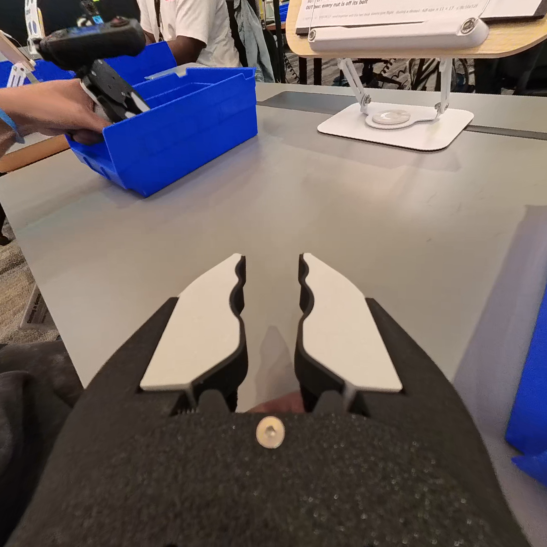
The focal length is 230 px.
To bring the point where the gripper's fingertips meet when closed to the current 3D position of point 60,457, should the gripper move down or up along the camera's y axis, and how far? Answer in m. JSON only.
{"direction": "down", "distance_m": 0.048}

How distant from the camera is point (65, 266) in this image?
0.283 meters

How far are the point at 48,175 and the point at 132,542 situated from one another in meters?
0.678

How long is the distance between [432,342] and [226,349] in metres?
0.166

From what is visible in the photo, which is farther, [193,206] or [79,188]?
[79,188]

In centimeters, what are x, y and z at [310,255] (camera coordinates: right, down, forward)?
(2.0, -1.0, 12.2)

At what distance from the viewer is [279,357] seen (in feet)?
0.583

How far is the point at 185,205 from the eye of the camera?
33.7 centimetres

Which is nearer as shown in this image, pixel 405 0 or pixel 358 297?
pixel 358 297

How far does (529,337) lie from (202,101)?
0.465 m

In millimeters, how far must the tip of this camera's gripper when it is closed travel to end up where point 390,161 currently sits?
302

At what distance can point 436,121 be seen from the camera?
1.281 feet

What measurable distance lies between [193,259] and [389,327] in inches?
8.93

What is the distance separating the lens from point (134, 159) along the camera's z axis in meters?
0.324

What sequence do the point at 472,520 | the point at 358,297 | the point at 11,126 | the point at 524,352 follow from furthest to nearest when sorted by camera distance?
the point at 11,126
the point at 524,352
the point at 358,297
the point at 472,520

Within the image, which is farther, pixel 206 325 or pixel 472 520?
pixel 206 325

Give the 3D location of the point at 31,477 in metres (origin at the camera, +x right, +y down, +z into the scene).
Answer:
(-0.180, 0.152, 0.171)

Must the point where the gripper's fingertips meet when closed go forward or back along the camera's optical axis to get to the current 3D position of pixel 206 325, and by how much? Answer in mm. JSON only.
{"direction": "back", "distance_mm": 64}

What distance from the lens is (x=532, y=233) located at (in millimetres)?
220

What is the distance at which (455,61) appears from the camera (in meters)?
1.551

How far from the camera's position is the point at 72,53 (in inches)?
11.45

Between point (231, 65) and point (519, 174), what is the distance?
1394 millimetres

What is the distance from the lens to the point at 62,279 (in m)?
0.269

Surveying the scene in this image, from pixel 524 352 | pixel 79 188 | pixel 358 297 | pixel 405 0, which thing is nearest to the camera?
pixel 358 297

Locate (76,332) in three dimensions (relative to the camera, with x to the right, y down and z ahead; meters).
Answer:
(-0.187, 0.056, 0.218)

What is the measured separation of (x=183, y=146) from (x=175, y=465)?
0.423 m

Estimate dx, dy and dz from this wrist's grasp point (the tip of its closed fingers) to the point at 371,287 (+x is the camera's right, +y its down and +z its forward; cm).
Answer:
(8.9, 2.2, 6.3)
